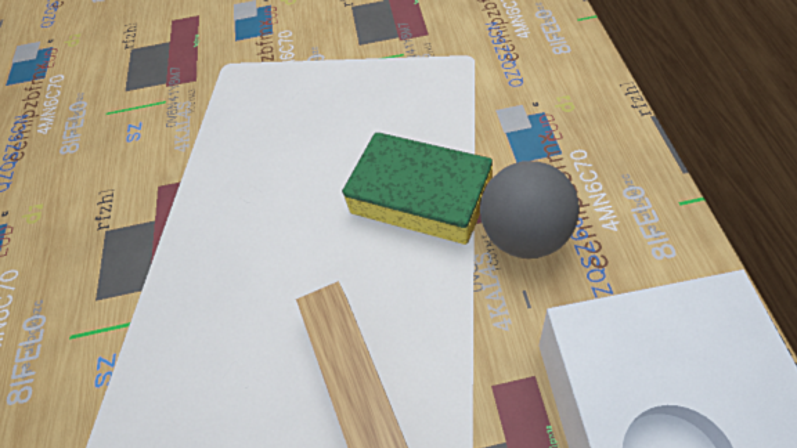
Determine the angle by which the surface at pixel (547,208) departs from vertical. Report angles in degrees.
54
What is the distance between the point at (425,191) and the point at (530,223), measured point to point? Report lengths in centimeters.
9
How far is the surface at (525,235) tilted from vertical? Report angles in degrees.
24
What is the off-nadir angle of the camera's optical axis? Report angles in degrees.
35
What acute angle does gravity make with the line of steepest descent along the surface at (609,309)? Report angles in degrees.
90
